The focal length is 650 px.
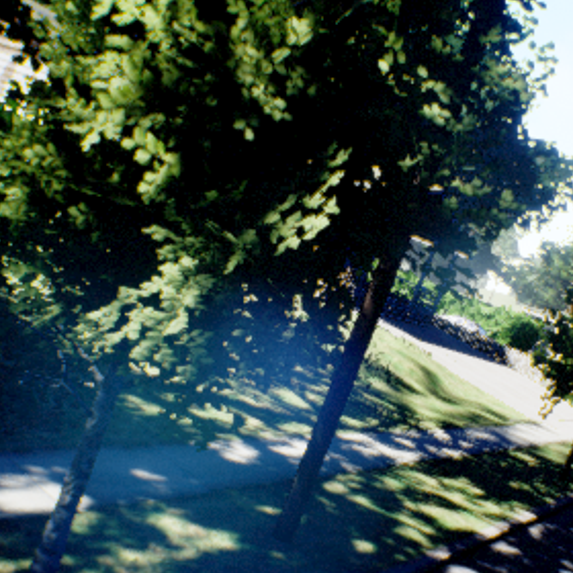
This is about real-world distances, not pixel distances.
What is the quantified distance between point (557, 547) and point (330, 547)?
15.7ft

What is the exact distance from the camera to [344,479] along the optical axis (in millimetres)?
9193

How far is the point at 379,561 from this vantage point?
7015 millimetres

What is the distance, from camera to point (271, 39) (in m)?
3.41

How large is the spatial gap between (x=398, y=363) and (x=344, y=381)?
526 inches

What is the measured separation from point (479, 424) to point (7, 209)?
14557 millimetres

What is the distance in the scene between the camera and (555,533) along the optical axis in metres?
10.3

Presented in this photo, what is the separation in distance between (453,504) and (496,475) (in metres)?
2.92

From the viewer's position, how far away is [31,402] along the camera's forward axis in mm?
8626

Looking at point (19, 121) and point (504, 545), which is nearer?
point (19, 121)

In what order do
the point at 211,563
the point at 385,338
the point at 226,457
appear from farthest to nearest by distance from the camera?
1. the point at 385,338
2. the point at 226,457
3. the point at 211,563

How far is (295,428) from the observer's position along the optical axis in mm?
11167

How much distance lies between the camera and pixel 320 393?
14.0 meters

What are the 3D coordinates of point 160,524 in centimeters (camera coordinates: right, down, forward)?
(-114, 229, 640)

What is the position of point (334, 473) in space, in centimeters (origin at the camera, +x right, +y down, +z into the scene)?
(75, 272, 933)

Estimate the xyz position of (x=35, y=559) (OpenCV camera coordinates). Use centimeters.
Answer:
(-169, 191, 480)

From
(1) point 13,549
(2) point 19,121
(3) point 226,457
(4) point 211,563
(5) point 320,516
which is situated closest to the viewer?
(2) point 19,121

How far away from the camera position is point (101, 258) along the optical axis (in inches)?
174

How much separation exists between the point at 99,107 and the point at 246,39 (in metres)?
1.02

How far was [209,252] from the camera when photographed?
3.49m

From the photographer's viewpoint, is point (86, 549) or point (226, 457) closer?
point (86, 549)

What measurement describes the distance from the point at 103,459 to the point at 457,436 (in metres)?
9.14

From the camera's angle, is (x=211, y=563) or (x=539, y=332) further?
(x=539, y=332)
